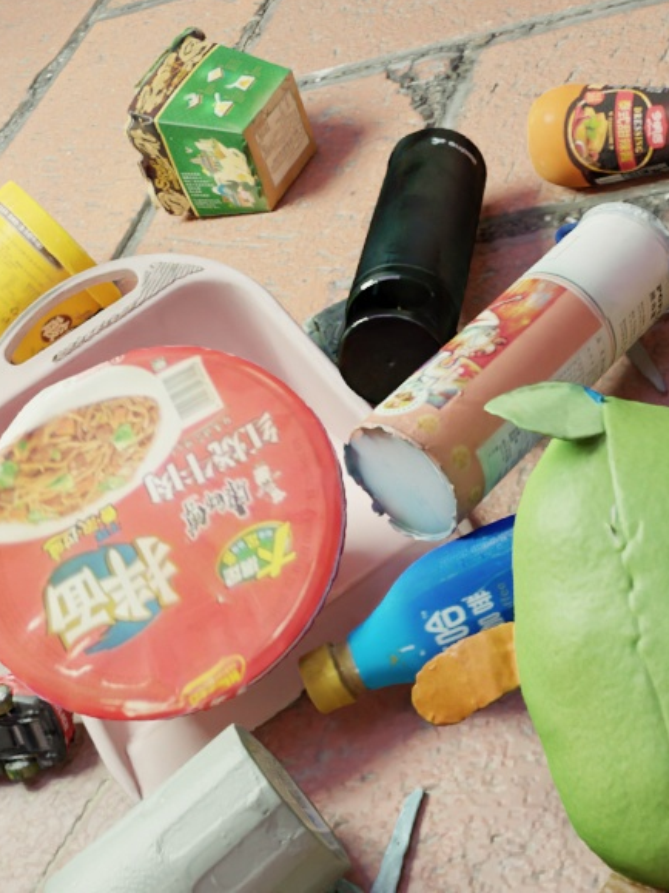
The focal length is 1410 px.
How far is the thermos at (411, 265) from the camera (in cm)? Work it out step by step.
Edges: (445, 127), (376, 405)
Real span across the line of sight ≈ 17.3 cm
Span in the image = √((445 − 376)² + (405 − 127)²) = 286 px
Depth = focal length × real span ÷ span in the image = 1410 × 17.3 ÷ 286 = 85.3 cm
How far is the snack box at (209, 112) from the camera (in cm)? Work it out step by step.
Edges: (198, 29), (198, 218)
Real span across the line of sight ≈ 14.6 cm
Span in the image = 218 − 29 = 189 px
Depth = focal length × real span ÷ span in the image = 1410 × 14.6 ÷ 189 = 108.9 cm
